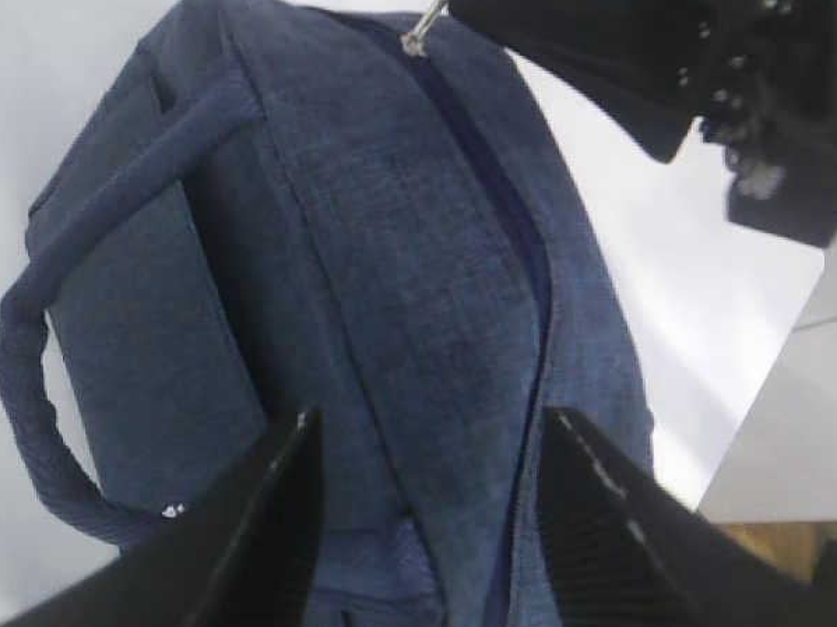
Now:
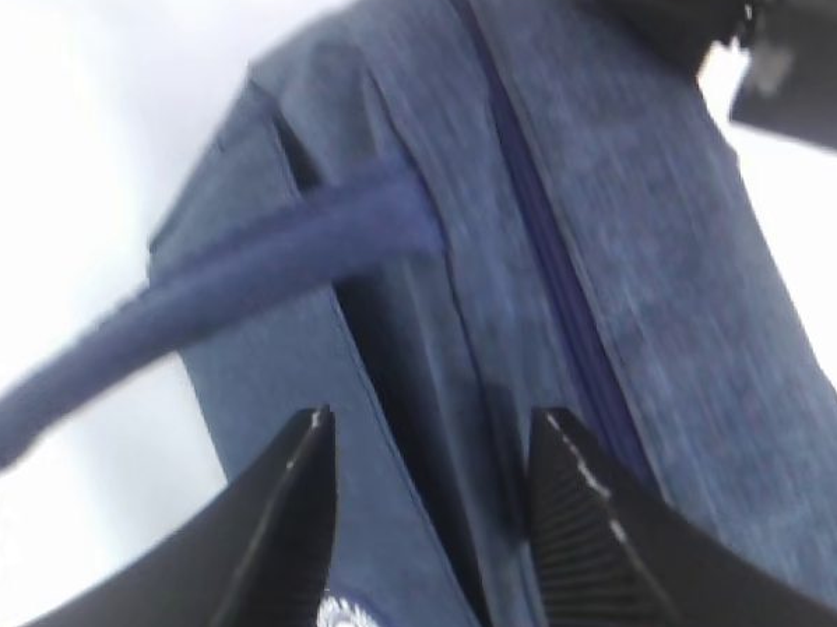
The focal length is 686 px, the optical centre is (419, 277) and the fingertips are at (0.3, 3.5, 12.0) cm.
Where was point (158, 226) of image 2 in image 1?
[41, 195]
